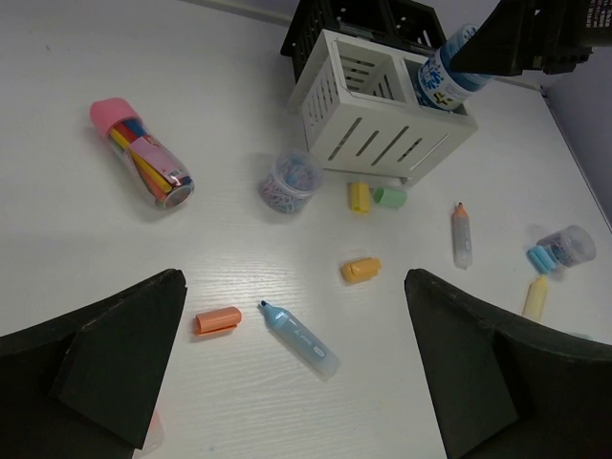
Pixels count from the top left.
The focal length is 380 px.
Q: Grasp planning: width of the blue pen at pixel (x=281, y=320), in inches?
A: 1.0 in
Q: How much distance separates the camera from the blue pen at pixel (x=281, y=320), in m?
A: 0.374 m
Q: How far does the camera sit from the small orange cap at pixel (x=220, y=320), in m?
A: 0.347 m
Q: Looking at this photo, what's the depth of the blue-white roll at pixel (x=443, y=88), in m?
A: 0.411 m
